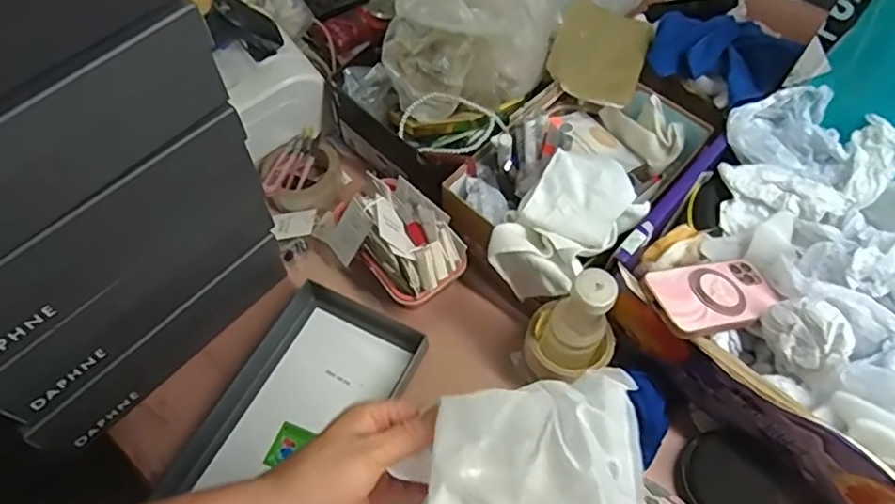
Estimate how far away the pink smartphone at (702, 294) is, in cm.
58.8
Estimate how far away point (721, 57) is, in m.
0.709
